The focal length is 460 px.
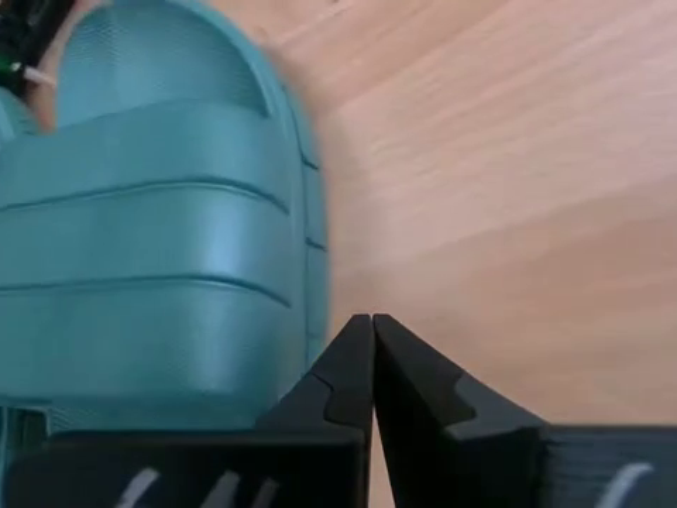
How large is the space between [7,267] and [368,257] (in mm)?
115

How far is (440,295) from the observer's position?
0.421 ft

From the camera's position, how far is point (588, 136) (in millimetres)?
118

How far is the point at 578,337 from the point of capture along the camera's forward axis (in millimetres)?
114

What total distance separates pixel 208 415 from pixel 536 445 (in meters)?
0.091

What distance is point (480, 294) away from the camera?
12.4 centimetres

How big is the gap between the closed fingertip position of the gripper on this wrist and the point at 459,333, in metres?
0.029

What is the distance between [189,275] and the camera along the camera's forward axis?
115mm

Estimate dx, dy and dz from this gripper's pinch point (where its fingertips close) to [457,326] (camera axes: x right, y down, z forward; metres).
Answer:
(0.023, 0.001, 0.016)

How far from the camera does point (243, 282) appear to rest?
0.117 metres

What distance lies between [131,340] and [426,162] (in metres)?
0.094

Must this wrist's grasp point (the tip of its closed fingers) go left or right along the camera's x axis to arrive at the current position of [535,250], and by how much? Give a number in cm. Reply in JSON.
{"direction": "right", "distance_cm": 4.2}

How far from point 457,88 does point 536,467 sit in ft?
0.386

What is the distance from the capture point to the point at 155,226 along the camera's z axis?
0.406 feet

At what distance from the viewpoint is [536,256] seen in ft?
0.392

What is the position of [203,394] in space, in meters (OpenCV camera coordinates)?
(-0.032, 0.033, 0.107)

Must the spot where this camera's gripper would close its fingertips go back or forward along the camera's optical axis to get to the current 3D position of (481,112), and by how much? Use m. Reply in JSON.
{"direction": "forward", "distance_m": 0.020}

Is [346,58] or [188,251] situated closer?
[188,251]

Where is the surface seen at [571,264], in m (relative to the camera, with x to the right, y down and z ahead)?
(0.059, 0.003, 0.116)

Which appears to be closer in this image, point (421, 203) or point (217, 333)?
point (217, 333)

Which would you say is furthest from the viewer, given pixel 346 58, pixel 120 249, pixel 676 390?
pixel 346 58

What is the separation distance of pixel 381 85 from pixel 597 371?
10.0 centimetres

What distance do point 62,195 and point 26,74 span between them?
0.423m

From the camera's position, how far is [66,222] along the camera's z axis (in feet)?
0.455

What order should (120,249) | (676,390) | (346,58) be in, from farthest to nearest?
(346,58) > (120,249) > (676,390)

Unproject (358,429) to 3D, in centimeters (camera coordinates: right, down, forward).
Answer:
(0.3, 2.2, 5.7)

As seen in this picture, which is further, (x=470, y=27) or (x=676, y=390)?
(x=470, y=27)
